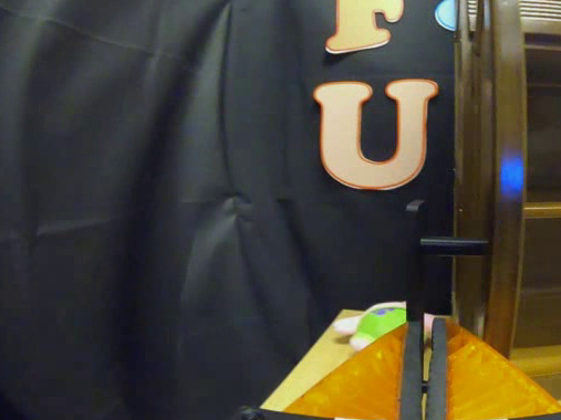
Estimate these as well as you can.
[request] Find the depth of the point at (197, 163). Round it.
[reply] 0.88 meters
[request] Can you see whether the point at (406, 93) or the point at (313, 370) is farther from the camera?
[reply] the point at (406, 93)
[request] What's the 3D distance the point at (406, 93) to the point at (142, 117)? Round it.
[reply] 0.67 meters
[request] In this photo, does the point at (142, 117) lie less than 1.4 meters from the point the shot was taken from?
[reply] yes
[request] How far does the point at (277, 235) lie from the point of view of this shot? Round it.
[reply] 1.05 meters
